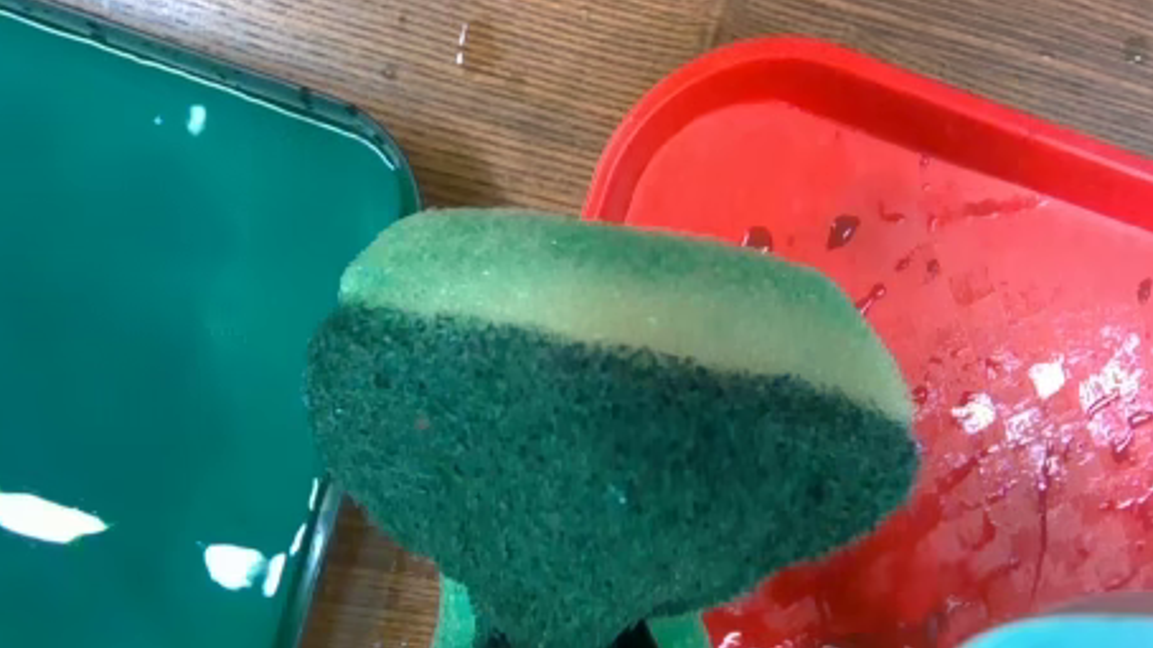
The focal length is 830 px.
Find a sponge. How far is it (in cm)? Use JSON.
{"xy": [608, 397], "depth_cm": 6.8}
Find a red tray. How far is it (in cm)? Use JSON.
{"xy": [1126, 318], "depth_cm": 24.0}
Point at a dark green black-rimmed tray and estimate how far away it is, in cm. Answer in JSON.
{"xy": [72, 209], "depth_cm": 20.7}
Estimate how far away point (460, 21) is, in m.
0.205
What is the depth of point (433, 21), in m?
0.204
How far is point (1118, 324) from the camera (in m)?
0.240
